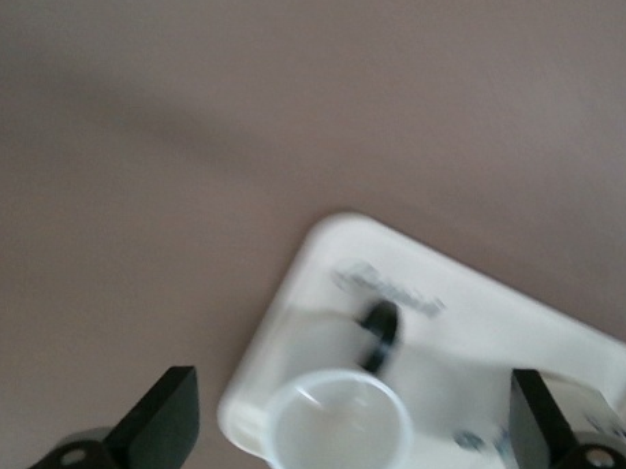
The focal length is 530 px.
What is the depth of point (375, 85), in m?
0.37
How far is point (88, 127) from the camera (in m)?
0.36
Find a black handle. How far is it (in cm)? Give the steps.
Location: (380, 320)
Edges: (378, 301), (378, 371)
Apparent size = 371 - 301 = 70 px
Actual size: about 5.7 cm
Depth = focal length * actual size / apparent size = 530 * 5.7 / 70 = 43.2 cm
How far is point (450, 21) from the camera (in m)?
0.36
